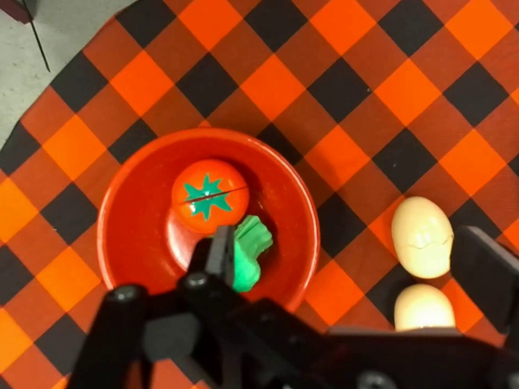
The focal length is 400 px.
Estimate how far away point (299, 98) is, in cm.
33.3
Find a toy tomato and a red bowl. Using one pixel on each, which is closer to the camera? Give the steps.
Toy tomato: at (209, 187), depth ≈ 29.2 cm
Red bowl: at (147, 243), depth ≈ 32.4 cm
Depths: 29.2 < 32.4
Closer: toy tomato
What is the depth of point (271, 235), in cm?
32.0
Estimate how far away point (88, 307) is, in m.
0.343
